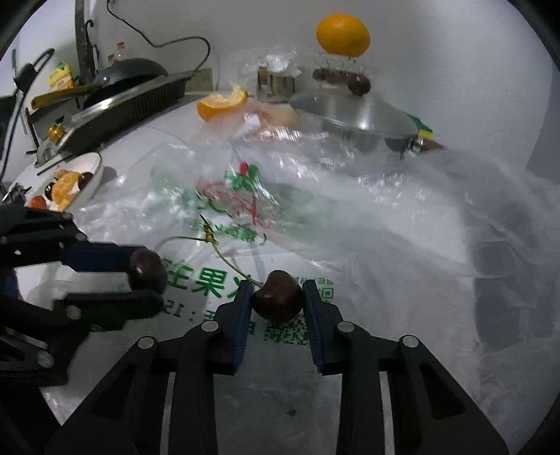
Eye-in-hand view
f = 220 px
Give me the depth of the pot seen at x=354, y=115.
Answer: 24.6 centimeters.
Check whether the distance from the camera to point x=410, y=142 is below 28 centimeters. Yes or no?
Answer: Yes.
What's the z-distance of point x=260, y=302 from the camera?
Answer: 10.9 centimeters.
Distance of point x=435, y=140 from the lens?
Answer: 40.2 centimeters.
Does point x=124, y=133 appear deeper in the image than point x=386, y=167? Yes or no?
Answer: Yes.
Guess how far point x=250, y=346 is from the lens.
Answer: 11.8 centimeters.
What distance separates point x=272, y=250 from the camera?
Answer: 16.4 centimeters.
